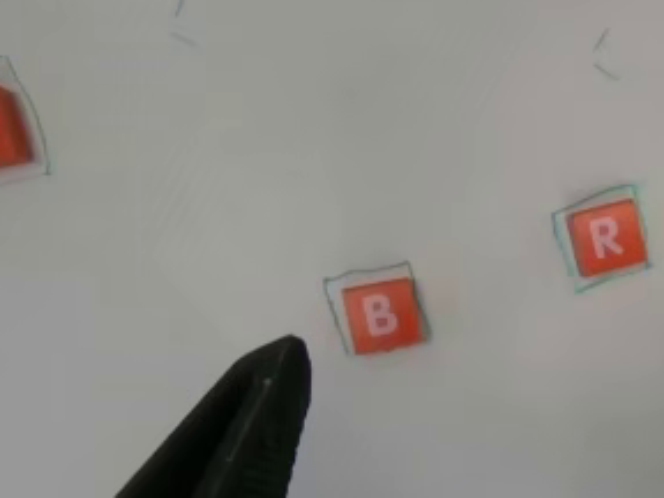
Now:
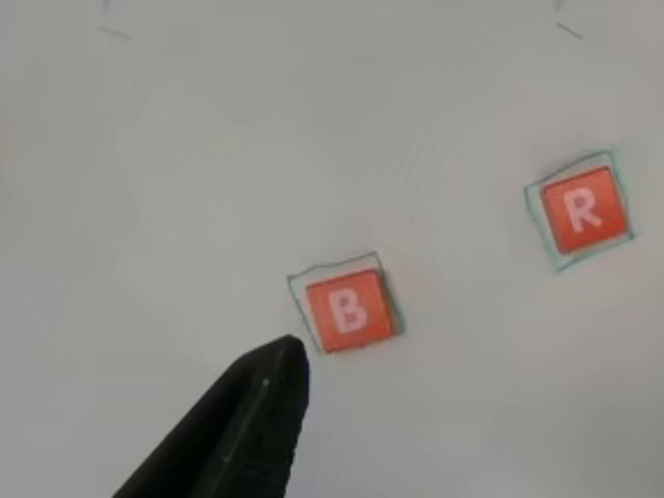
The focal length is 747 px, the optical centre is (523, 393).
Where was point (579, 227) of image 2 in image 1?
[601, 253]
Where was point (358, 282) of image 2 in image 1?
[391, 289]
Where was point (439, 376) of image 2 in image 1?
[458, 384]
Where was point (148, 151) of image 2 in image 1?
[203, 151]
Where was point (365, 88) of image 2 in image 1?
[411, 110]
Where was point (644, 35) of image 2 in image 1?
out of view
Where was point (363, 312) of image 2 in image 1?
[394, 318]
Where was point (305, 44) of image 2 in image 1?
[358, 65]
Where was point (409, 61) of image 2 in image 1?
[454, 88]
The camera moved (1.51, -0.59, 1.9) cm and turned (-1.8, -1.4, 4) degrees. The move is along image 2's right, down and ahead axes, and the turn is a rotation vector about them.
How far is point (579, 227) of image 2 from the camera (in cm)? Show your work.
Same point in image 1: (601, 253)
Lens distortion: small
Corrected for the turn = (601, 253) rotated by (1.8, 1.4, -4) degrees = (609, 222)
Disparity in x = 609 - 579 = 30 px
Pixels from centre = 609 - 523 = 86 px
Depth = (focal length * move right - pixels from centre * move ahead) / disparity = (747 * 1.51 - 86 * 1.9) / 30 = (1127.97 - 163.4) / 30 = 964.57 / 30 = 32.2 cm
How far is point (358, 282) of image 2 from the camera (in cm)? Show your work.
Same point in image 1: (391, 289)
Lens distortion: small
Corrected for the turn = (391, 289) rotated by (1.8, 1.4, -4) degrees = (401, 274)
Disparity in x = 401 - 358 = 43 px
Pixels from centre = 401 - 523 = -122 px
Depth = (focal length * move right - pixels from centre * move ahead) / disparity = (747 * 1.51 - (-122) * 1.9) / 43 = (1127.97 - (-231.8)) / 43 = 1359.77 / 43 = 31.6 cm
